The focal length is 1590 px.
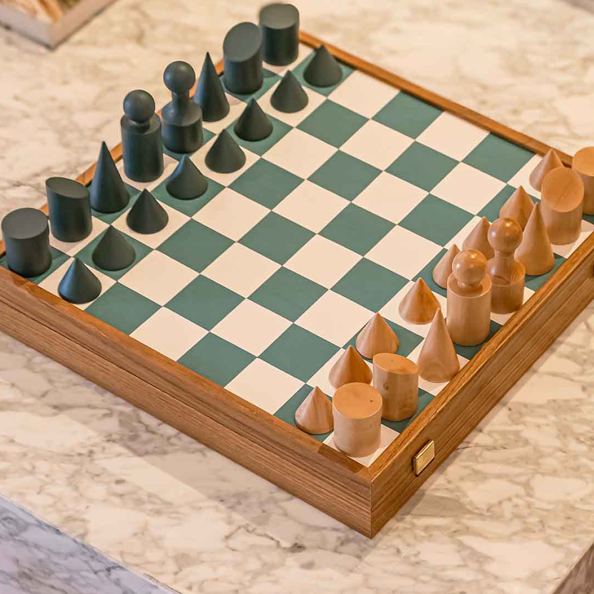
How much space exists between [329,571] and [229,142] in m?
0.46

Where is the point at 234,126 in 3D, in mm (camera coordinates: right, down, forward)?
(-65, -177, 1652)

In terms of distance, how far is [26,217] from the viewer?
4.89 ft

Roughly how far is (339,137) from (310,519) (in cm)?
43

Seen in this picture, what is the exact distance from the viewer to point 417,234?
1.56 meters

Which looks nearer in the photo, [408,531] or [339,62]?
[408,531]

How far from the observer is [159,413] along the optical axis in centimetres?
150

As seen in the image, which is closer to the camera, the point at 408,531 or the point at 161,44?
the point at 408,531

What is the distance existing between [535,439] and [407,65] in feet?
1.89

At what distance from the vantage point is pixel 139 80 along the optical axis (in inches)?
73.6

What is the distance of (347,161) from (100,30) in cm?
47

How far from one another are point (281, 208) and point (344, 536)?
35 centimetres

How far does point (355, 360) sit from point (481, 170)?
0.31 meters

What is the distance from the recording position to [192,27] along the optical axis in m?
1.94

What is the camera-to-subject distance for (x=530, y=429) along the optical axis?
59.0 inches

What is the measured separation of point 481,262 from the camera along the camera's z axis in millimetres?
1391

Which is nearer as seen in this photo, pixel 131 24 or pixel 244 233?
pixel 244 233

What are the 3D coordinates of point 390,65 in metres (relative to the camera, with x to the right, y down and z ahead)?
(0.11, -0.27, 1.89)

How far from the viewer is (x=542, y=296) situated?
1480mm

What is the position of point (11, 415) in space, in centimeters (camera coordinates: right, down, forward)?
(-27, 11, 151)

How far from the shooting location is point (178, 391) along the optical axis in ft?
4.74
